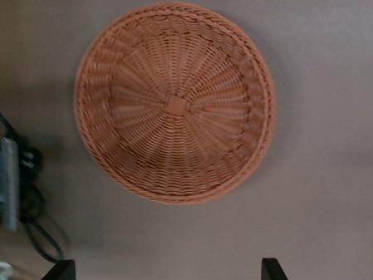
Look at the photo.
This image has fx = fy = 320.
Q1. Depth of the basket at (175, 100) from the viewer?
A1. 0.498 metres.

Q2. In terms of depth, which comes first from the camera: the spot at (260, 144) or the spot at (219, 270)?
A2. The spot at (260, 144).

Q3. The basket at (175, 100) from the spot at (69, 236), distance?
A3. 0.343 metres.

Q4. Which object lies further away from the lens, the spot at (69, 236) or the spot at (60, 60)?
A4. The spot at (69, 236).

Q5. Estimate the camera's range to the spot at (213, 154).
A5. 0.518 metres.

